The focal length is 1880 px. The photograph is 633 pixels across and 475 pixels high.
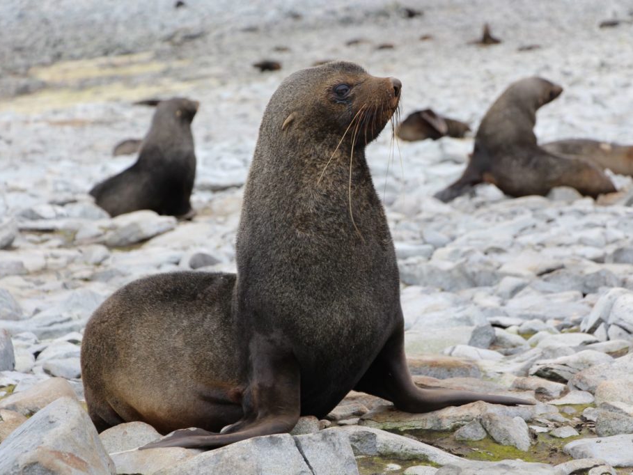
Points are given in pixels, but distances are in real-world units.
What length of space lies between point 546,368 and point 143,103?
27.9 meters

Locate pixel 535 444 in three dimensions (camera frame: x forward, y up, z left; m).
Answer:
(6.59, -0.73, -0.77)

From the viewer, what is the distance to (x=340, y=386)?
7.22m

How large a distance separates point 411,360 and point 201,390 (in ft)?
4.98

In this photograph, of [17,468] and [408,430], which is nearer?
[17,468]

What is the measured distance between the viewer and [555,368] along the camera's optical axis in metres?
8.06

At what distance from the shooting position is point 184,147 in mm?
20946

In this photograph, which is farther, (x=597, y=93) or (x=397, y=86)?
(x=597, y=93)

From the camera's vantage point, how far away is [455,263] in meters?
12.4

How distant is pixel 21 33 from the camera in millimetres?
58772

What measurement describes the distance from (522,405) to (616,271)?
4.58 metres

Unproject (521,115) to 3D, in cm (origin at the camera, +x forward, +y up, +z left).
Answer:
(1974, 128, -215)

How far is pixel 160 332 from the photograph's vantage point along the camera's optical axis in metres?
7.90

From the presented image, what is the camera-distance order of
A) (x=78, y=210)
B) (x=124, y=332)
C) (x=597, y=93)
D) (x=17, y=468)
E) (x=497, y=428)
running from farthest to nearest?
(x=597, y=93) → (x=78, y=210) → (x=124, y=332) → (x=497, y=428) → (x=17, y=468)

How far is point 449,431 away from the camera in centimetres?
712

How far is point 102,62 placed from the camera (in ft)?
162

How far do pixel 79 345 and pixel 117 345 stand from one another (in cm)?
217

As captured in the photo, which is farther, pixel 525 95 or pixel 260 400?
pixel 525 95

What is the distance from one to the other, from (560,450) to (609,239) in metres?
7.44

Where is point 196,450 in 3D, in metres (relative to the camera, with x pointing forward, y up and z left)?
(6.38, -0.72, 0.41)

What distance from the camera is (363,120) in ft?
25.0

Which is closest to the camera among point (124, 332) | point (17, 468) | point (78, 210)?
point (17, 468)

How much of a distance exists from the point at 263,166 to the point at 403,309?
337 centimetres
